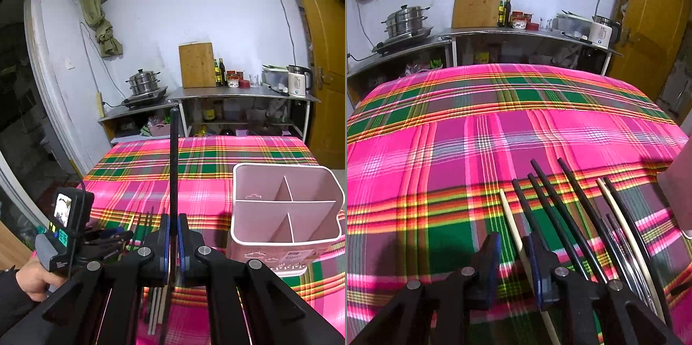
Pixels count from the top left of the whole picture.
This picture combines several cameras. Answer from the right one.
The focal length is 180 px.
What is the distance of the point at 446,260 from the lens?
0.11 m

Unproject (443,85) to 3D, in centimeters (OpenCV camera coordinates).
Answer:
(-13.5, -16.0, 27.6)

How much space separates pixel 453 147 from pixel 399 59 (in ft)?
3.68

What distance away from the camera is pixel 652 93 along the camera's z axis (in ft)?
4.53

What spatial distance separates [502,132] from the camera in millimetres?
196

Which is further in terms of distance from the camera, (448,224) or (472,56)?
(472,56)

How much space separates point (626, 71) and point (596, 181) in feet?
5.08

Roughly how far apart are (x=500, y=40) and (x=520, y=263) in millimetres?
1399

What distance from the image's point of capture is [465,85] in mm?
275

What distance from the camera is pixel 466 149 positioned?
174 millimetres

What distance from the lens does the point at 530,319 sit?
89 mm

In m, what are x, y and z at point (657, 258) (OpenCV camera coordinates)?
(0.135, 0.078, 0.119)

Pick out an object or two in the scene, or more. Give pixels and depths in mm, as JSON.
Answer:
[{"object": "worktop", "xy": [402, 162], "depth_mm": 157}, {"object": "pale chopstick", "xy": [510, 217], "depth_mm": 135}, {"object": "loose black chopsticks", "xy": [544, 199], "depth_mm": 147}, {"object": "plaid cloth", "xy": [591, 133], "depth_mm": 216}]

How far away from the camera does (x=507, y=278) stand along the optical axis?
10.6cm

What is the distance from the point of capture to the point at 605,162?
185mm

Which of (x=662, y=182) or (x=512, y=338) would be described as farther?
(x=662, y=182)

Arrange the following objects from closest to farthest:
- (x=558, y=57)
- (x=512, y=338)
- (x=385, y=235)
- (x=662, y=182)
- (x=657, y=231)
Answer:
(x=512, y=338)
(x=385, y=235)
(x=657, y=231)
(x=662, y=182)
(x=558, y=57)

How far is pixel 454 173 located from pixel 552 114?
15.1 centimetres
